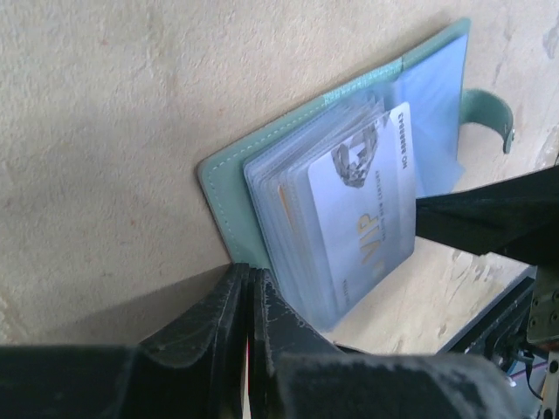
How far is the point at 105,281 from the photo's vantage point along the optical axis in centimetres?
11.7

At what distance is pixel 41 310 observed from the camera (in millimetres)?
107

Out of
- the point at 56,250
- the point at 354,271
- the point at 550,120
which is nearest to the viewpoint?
the point at 56,250

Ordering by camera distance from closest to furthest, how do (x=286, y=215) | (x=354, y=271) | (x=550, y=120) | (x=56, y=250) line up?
(x=56, y=250) < (x=286, y=215) < (x=354, y=271) < (x=550, y=120)

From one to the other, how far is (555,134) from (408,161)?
0.283 metres

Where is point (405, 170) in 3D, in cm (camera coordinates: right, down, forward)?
(5.5, -1.7, 16.6)

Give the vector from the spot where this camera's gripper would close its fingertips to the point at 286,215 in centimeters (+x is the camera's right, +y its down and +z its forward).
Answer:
(1.4, -2.3, -1.0)

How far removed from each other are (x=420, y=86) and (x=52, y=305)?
0.178 m

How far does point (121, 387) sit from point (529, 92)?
342mm

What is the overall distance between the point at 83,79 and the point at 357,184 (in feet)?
0.329

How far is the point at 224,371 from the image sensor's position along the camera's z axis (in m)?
0.081

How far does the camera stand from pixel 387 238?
175mm

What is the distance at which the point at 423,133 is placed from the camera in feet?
0.646

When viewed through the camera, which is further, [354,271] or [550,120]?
[550,120]

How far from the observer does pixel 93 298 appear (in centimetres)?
11.6

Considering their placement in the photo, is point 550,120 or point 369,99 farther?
point 550,120

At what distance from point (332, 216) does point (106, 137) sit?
8.4 cm

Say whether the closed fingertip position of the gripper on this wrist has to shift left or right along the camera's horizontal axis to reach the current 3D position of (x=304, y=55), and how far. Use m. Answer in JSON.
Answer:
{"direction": "right", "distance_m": 0.021}

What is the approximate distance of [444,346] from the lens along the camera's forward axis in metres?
0.345

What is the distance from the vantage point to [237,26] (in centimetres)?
12.0

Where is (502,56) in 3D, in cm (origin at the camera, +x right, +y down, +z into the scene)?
(14.2, -9.8, 24.3)

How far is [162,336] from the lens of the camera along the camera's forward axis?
78mm

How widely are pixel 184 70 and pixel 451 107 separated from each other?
157 millimetres

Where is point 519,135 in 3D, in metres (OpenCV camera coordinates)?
(0.190, -0.058, 0.302)

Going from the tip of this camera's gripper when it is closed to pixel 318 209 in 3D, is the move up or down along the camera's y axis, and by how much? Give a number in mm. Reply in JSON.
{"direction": "up", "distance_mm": 25}

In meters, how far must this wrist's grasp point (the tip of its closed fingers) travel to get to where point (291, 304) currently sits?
0.030
